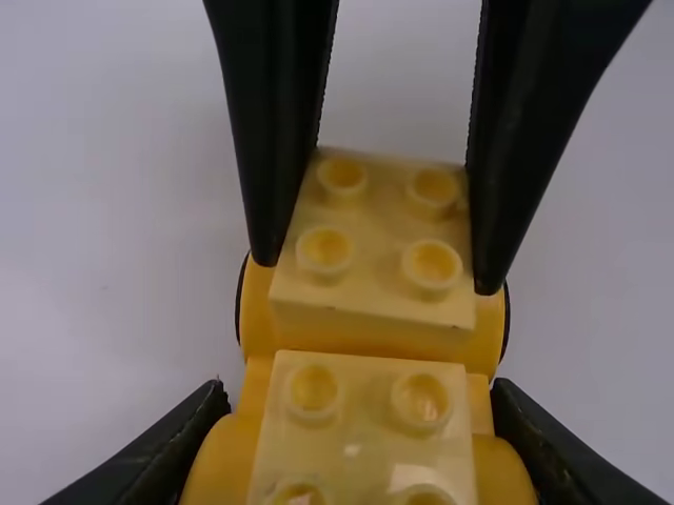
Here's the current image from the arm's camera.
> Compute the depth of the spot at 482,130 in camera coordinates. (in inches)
2.5 in
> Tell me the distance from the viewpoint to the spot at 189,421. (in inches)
2.8 in
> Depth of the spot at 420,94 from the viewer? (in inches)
7.2 in
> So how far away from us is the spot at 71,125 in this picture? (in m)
0.167 m
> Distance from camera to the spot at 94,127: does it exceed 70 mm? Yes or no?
Yes
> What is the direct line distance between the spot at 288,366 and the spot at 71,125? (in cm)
16.3 cm
